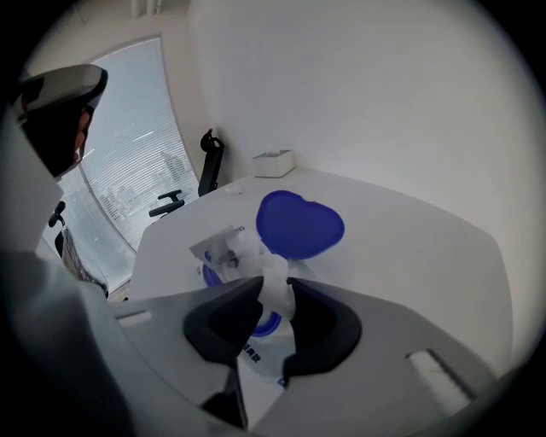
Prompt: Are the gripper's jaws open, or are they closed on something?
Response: The jaws look closed on a white, crumpled piece of material.

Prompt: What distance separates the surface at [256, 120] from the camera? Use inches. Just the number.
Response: 20.0

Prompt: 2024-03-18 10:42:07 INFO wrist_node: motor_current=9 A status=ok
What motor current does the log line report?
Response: 9 A

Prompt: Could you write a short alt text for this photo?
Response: A gripper holds something white and crumpled near a flat blue-purple object.

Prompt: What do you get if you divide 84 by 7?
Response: Dividing 84 by 7 gives 12.

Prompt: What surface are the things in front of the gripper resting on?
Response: A white tabletop

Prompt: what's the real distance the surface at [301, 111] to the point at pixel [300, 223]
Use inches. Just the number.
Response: 15.5

